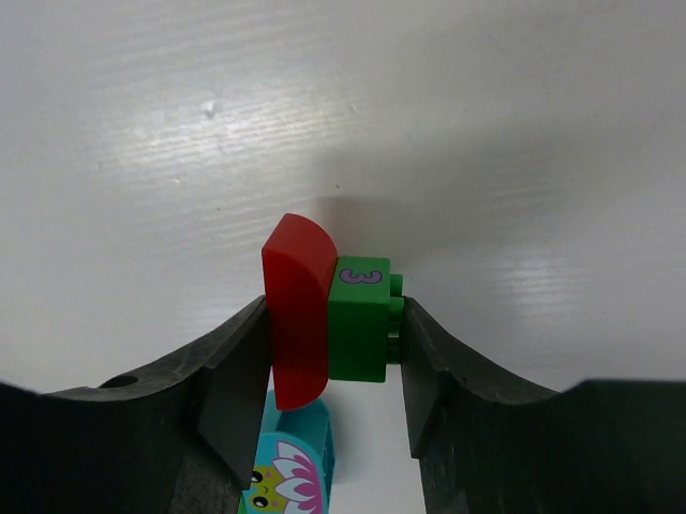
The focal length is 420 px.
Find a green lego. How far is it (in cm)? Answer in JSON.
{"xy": [359, 318], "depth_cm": 13.1}
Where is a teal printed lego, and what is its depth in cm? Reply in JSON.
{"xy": [289, 477], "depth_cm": 18.2}
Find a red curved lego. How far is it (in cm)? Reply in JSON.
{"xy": [297, 321], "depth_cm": 13.3}
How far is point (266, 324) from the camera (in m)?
0.131
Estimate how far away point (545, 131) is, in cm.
15.7
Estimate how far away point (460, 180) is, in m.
0.165
